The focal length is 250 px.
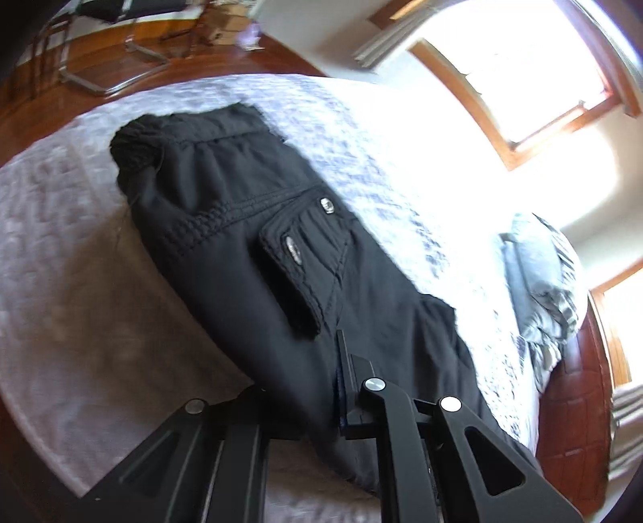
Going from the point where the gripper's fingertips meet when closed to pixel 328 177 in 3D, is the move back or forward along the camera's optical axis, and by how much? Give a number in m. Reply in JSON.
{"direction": "forward", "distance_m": 0.201}

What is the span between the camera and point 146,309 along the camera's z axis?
0.13 meters

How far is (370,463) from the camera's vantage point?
4.06 inches

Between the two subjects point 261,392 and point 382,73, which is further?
point 382,73

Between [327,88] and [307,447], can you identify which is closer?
[307,447]

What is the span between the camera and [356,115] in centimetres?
55.8

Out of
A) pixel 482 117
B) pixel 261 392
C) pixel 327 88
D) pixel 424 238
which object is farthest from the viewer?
pixel 482 117

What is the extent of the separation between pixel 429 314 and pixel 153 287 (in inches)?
10.50

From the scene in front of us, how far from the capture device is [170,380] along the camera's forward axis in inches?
5.07

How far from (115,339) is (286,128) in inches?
13.36

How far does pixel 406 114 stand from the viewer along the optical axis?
3.321 ft

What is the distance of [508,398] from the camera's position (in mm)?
534

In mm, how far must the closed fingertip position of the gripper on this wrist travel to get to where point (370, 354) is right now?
81

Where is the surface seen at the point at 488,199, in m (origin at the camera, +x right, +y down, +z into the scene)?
(1.446, -0.645, 1.710)

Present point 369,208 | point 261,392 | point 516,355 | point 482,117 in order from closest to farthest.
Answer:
point 261,392 → point 369,208 → point 516,355 → point 482,117

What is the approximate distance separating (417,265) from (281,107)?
0.36 meters

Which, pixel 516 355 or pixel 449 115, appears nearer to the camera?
pixel 516 355

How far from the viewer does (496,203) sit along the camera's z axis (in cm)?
169.7

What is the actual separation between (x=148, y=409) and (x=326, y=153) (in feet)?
1.28

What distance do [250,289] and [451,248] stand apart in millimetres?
644

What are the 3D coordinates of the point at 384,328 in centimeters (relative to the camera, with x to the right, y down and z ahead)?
(5.6, 4.8, 20.8)

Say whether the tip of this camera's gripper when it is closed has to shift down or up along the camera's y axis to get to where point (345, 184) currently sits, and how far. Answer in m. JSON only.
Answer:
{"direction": "up", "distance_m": 0.170}

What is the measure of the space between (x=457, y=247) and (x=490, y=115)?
1.60 meters

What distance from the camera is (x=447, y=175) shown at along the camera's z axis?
99.5 cm

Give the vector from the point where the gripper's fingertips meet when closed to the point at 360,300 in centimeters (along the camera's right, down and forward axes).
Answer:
(3.2, -1.3, 6.7)

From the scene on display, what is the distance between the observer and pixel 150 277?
14.3cm

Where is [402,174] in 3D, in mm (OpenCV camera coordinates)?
(207, -252, 566)
